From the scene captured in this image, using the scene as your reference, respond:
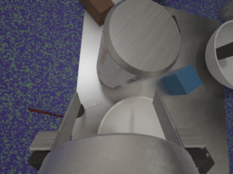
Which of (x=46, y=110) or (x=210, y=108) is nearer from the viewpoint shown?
(x=46, y=110)

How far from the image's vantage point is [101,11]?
0.586 ft

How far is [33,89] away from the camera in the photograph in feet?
0.552

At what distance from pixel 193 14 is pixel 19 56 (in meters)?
0.359

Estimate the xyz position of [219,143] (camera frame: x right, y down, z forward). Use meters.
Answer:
(0.217, 0.119, 0.235)

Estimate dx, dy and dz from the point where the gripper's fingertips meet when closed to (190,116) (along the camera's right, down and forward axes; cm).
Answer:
(15.1, 4.9, 11.2)

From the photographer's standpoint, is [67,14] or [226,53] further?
[226,53]

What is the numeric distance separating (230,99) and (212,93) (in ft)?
0.179

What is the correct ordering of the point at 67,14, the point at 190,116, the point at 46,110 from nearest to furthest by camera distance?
the point at 46,110
the point at 67,14
the point at 190,116

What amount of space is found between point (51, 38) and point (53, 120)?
13.3 centimetres

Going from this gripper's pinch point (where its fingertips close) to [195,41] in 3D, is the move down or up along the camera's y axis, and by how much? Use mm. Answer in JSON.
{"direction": "up", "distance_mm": 115}

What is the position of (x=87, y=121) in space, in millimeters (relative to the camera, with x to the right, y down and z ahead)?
(-46, 56, 179)

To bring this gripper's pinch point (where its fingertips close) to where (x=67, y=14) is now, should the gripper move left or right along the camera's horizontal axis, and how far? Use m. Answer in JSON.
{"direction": "left", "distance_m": 0.085}

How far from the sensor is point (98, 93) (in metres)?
0.189

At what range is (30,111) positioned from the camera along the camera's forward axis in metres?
0.164

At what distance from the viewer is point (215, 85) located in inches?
9.84

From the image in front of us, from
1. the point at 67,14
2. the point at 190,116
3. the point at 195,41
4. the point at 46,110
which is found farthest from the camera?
the point at 195,41

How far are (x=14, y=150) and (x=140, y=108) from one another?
0.632ft

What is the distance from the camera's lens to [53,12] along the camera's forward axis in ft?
0.615

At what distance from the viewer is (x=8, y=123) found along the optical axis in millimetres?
156

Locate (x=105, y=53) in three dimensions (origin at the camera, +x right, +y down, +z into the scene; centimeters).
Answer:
(-0.9, -3.0, 9.7)

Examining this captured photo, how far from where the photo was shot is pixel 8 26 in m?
0.170

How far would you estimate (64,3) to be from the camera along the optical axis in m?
0.193

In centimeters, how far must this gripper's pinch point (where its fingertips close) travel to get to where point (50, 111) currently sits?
11.8

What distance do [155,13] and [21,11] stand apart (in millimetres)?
207

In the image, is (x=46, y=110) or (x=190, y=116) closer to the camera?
(x=46, y=110)

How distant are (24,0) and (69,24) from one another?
0.249ft
